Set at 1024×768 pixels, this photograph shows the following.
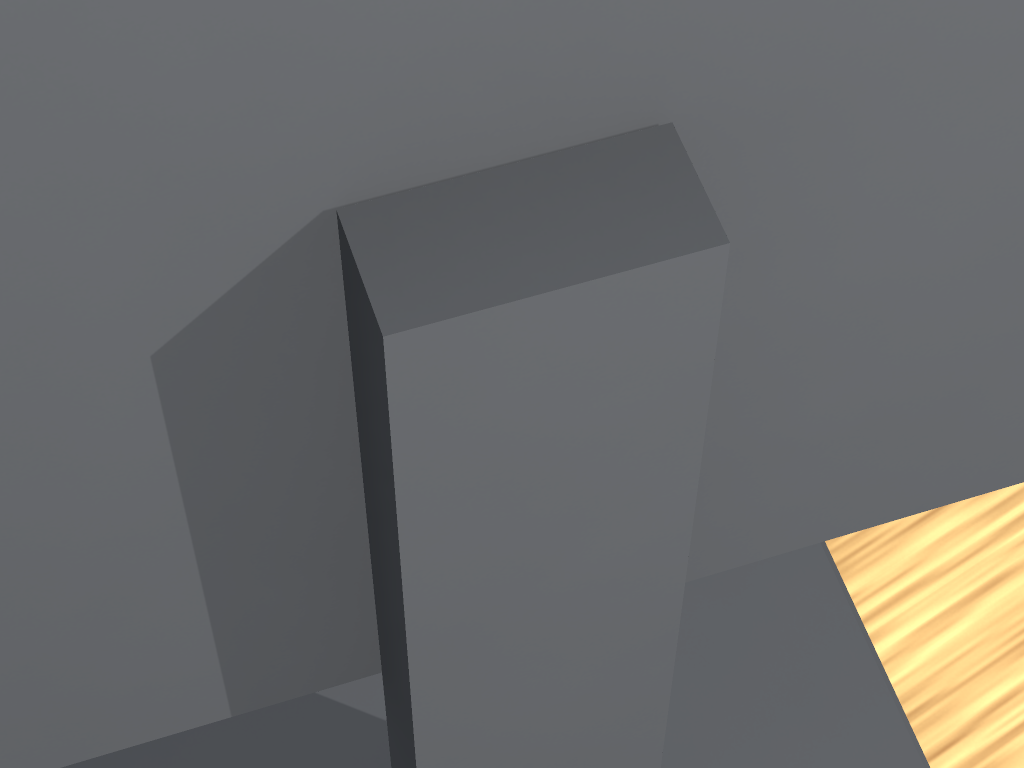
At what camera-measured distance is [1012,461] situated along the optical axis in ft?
1.68

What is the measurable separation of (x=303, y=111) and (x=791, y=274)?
114mm

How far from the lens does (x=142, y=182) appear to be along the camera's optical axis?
1.122ft

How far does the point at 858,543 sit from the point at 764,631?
0.04 m

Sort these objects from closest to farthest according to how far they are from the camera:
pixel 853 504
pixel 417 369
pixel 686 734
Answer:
pixel 417 369 < pixel 853 504 < pixel 686 734

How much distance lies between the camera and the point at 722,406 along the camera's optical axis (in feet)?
1.48

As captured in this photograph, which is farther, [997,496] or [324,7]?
[997,496]

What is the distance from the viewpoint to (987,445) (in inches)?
19.70

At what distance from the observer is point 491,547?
41.0cm

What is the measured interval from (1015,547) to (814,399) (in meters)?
0.21

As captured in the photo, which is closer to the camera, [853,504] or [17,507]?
[17,507]

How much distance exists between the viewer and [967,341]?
461 millimetres

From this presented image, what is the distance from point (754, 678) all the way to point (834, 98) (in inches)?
10.43

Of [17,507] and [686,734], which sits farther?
[686,734]

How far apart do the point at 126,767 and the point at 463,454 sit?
25.3 cm

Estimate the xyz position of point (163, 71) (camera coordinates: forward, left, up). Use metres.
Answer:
(0.325, 0.048, 0.043)

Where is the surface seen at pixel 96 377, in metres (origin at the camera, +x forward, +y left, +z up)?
(0.377, 0.067, 0.001)

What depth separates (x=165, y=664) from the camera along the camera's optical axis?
46.2 centimetres

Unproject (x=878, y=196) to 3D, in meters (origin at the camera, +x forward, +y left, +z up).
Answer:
(0.408, -0.064, 0.033)

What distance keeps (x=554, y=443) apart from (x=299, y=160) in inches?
2.73

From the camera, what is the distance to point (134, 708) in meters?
0.47

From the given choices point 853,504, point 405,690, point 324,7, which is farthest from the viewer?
point 853,504

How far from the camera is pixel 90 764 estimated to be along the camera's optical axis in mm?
601
